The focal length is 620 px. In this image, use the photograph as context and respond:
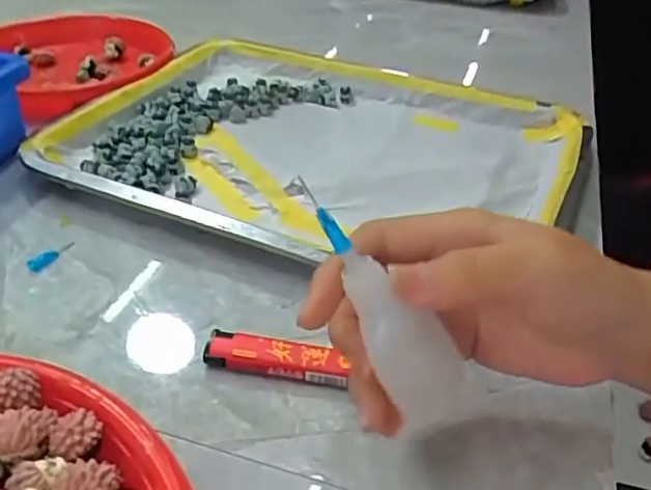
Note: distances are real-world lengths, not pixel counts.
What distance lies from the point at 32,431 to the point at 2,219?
20.7 cm

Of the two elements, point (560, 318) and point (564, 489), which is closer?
point (560, 318)

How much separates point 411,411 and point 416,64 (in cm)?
53.7

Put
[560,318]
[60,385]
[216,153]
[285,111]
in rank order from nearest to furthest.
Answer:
1. [560,318]
2. [60,385]
3. [216,153]
4. [285,111]

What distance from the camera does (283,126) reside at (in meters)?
0.501

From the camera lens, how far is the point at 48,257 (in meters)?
0.353

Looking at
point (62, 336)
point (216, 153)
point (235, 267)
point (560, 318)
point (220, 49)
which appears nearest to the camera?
point (560, 318)

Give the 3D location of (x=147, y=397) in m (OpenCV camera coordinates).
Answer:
(-0.081, 0.069, 0.282)

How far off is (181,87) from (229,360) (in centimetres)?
29.6

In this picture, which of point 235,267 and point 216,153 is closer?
point 235,267

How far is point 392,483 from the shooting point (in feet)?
0.827

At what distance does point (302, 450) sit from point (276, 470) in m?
0.014

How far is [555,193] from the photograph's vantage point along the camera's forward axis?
15.40 inches

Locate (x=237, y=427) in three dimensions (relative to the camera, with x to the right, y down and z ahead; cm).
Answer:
(-3.8, 7.9, 27.0)

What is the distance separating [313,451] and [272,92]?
331 mm

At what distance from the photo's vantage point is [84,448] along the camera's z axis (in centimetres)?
22.8

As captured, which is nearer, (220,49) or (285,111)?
(285,111)

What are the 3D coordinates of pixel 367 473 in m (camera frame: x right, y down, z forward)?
(0.017, 0.094, 0.256)

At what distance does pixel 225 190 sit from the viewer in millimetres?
414

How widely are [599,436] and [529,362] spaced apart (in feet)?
0.202

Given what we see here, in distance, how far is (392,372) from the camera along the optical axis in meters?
0.225

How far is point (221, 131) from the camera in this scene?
47.1 cm

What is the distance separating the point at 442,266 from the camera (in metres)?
0.219
